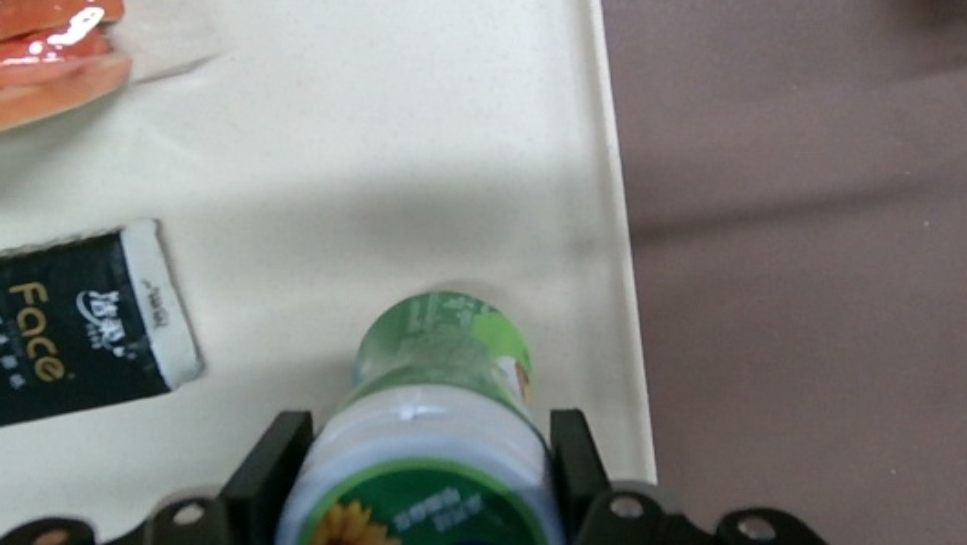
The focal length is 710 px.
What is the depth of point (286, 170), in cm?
23.1
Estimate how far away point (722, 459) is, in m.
0.246
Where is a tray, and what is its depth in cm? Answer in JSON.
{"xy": [392, 134], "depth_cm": 22.8}
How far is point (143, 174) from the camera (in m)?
0.232
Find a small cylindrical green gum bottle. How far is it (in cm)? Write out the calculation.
Pixel: (421, 523)
Edges: (306, 461), (549, 461)
Apparent size = 549 - 306 = 243 px
Real size ≈ 4.4 cm
Distance from the camera = focal length * real size / apparent size = 710 * 4.4 / 243 = 12.9 cm
